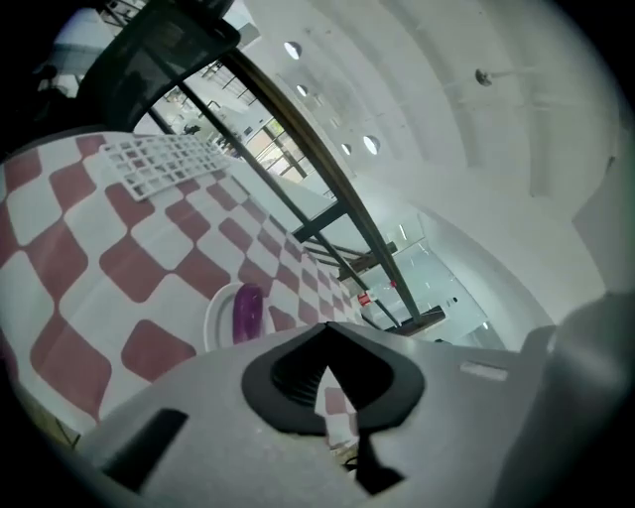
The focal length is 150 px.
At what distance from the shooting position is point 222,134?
1.368ft

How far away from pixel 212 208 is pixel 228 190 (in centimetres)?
11.8

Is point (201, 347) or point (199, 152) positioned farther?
point (199, 152)

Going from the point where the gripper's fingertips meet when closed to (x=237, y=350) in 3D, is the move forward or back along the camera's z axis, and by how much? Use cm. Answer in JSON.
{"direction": "back", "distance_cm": 4.4}

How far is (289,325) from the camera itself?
0.32 metres

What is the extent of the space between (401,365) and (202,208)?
39.8 cm

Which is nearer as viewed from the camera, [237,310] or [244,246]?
[237,310]

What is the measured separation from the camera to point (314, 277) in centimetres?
54.3

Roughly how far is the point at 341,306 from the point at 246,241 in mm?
444

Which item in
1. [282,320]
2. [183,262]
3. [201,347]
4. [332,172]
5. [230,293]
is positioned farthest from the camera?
[332,172]

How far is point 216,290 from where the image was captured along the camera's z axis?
222mm

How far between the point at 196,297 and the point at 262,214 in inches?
13.68

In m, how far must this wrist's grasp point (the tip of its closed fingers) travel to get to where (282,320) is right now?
0.24

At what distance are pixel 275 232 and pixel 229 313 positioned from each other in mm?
315

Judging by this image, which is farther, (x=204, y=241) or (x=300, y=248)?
(x=300, y=248)

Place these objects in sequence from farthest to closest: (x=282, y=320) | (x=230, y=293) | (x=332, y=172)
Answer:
(x=332, y=172), (x=282, y=320), (x=230, y=293)

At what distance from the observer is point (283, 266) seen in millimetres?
425

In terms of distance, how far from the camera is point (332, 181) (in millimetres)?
540

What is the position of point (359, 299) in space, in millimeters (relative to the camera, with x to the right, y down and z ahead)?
(201, 243, 748)

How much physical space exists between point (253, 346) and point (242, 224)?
14.28 inches

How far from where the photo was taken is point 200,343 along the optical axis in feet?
0.51

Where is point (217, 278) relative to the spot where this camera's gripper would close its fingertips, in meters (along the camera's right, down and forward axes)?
(-0.193, -0.007, 0.126)

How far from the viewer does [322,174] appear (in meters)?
0.53

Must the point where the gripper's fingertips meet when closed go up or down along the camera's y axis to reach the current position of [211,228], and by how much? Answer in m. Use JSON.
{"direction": "up", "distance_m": 0.104}

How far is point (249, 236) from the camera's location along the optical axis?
0.37 metres

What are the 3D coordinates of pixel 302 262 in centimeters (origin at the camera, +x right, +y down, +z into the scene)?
(-6.8, 3.5, 53.1)

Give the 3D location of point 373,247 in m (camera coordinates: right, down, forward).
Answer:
(0.277, -0.027, 0.766)
